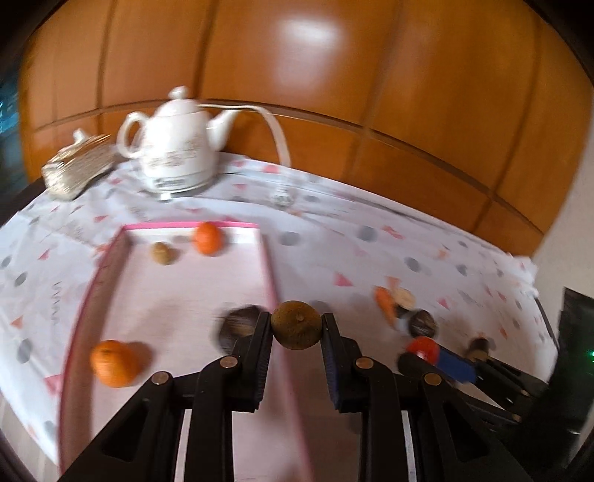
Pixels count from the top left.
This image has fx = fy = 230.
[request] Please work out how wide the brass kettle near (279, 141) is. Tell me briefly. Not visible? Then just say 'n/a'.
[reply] n/a
[request] At which pixel can you see a round brown fruit, and how far away, in inches? Not visible? Then just say 'n/a'.
[reply] (296, 325), 4 inches
[request] Point to a small brown fruit. Not visible? Then just say 'n/a'.
[reply] (162, 253)
